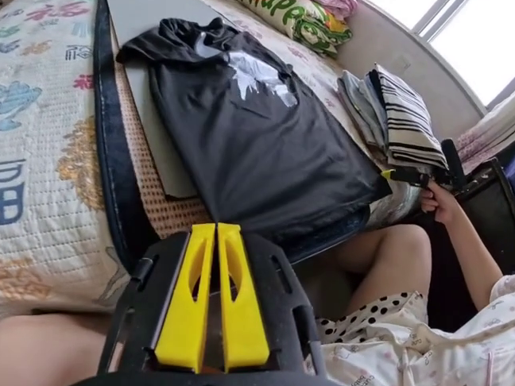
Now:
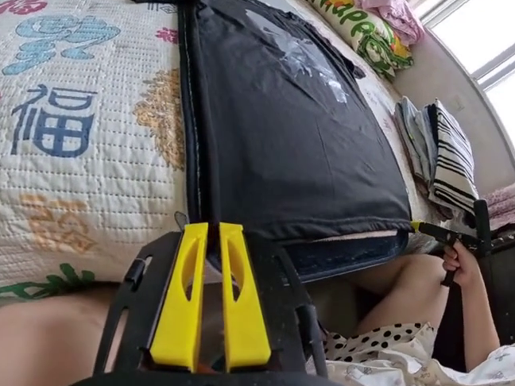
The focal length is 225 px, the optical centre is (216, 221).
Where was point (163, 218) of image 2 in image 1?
[97, 255]
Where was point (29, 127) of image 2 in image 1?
out of view
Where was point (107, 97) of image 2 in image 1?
[34, 161]
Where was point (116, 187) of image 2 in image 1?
[51, 238]
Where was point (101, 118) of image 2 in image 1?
[30, 183]
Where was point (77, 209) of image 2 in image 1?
[26, 264]
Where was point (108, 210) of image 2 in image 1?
[50, 259]
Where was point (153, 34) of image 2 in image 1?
[71, 85]
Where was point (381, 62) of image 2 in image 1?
[320, 42]
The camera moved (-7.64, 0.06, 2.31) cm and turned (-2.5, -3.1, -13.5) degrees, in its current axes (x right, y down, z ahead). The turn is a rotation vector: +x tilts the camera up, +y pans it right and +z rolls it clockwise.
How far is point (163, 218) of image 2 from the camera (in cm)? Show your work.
Same point in image 1: (97, 255)
Lens distortion: too large to triangulate
Depth ≈ 22.2 cm
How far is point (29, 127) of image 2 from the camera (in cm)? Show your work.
Same point in image 1: out of view, so can't triangulate
Depth ≈ 16.3 cm
